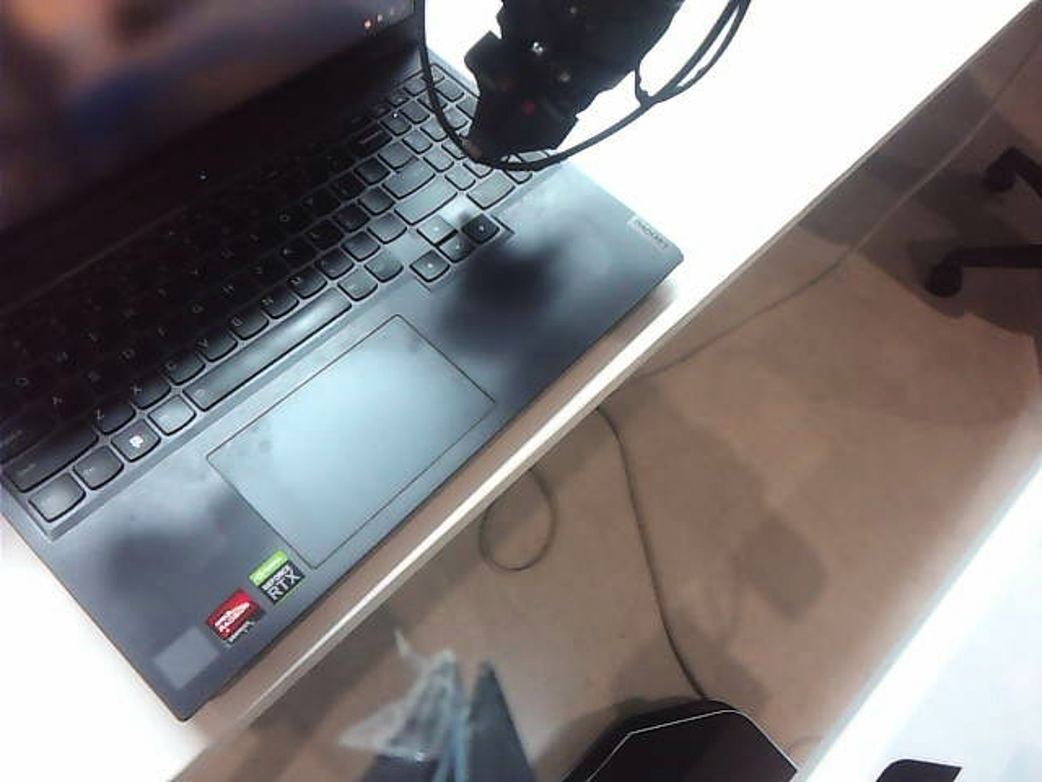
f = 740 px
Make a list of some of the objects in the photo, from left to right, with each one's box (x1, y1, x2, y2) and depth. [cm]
- gray laptop: [0, 0, 681, 718]; 38.9 cm
- black office chair: [925, 147, 1042, 298]; 156.7 cm

